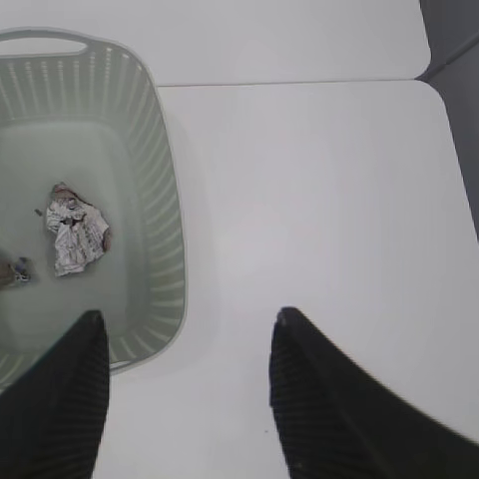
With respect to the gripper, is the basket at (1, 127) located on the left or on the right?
Left, I think.
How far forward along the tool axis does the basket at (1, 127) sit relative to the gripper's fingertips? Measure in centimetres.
28.4 centimetres.
